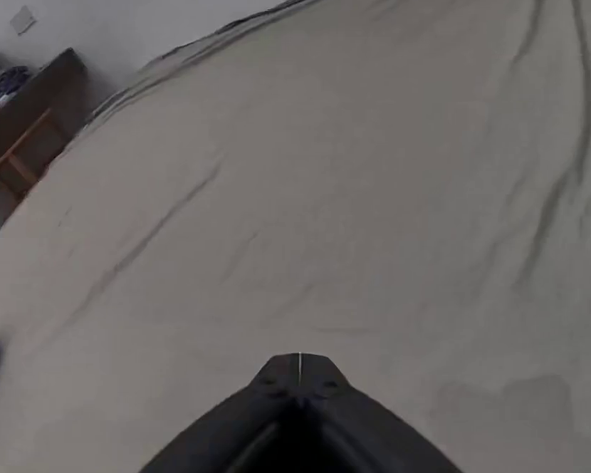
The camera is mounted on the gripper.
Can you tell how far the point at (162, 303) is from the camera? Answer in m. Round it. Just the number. 0.48
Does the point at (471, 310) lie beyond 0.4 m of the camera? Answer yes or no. No.
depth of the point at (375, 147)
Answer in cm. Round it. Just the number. 50
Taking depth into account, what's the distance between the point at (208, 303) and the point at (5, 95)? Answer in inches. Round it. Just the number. 59
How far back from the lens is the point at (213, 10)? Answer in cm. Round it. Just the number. 124
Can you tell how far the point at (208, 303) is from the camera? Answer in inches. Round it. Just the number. 18
